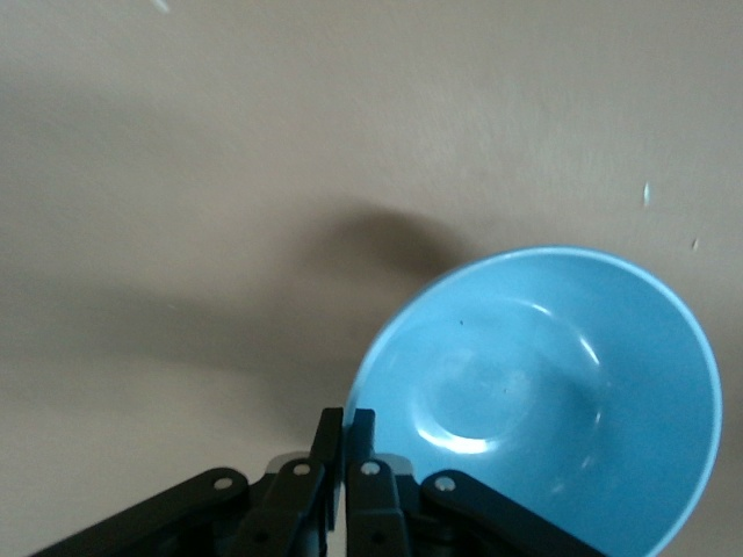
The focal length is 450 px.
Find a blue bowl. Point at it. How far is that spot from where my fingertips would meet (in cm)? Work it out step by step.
Where the fingertips would meet: at (346, 453), depth ≈ 16.4 cm
Blue bowl: at (548, 371), depth ≈ 19.1 cm
Forward = object depth − fingertip depth = 19.1 − 16.4 = 2.7 cm
Right of the fingertips ≈ 8.4 cm
Down from the fingertips ≈ -2.5 cm
Total distance = √(forward² + right² + down²) = √(2.7² + 8.4² + (-2.5)²) = 9.2 cm
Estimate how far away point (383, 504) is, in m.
0.101
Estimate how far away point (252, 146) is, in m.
0.194
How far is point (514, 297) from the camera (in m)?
0.180
